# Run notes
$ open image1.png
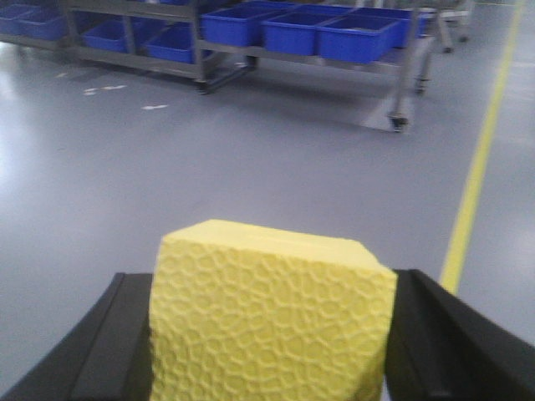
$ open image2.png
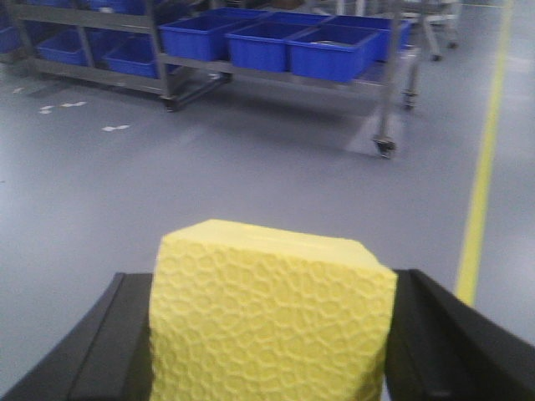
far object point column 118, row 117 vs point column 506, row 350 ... Point column 118, row 117
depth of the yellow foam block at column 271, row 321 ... 0.3 ft
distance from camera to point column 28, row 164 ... 7.3 ft
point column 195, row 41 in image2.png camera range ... 7.5 ft
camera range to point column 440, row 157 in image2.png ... 6.9 ft
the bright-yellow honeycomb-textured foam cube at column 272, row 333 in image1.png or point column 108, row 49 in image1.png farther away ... Point column 108, row 49 in image1.png
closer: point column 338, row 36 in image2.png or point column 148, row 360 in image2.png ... Point column 148, row 360 in image2.png
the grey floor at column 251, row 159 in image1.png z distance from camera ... 7.1 ft
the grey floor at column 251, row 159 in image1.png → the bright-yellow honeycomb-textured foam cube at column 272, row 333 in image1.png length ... 6.9 ft
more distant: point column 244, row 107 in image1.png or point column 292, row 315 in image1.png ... Point column 244, row 107 in image1.png
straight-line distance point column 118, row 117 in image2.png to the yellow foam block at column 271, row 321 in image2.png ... 9.2 ft
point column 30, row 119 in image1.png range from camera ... 9.0 ft
